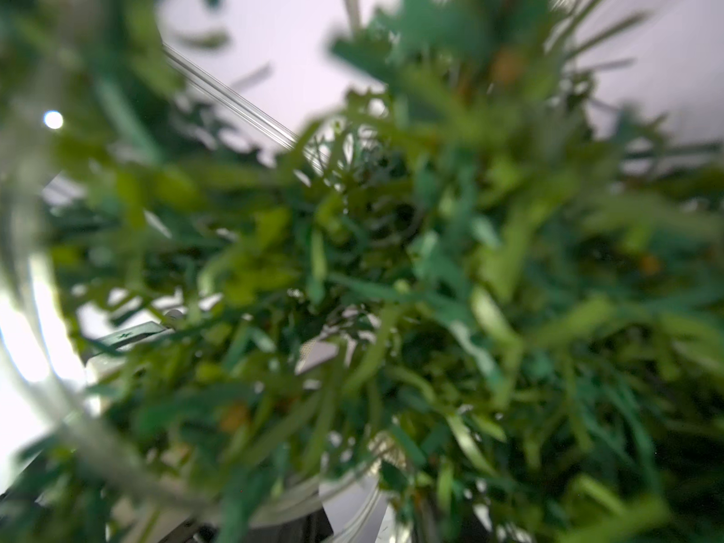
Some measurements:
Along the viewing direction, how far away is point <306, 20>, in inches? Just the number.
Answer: 18.8
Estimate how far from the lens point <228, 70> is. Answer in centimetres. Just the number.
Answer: 64.7
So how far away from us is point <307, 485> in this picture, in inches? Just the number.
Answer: 2.9
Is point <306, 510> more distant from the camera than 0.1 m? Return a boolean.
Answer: False
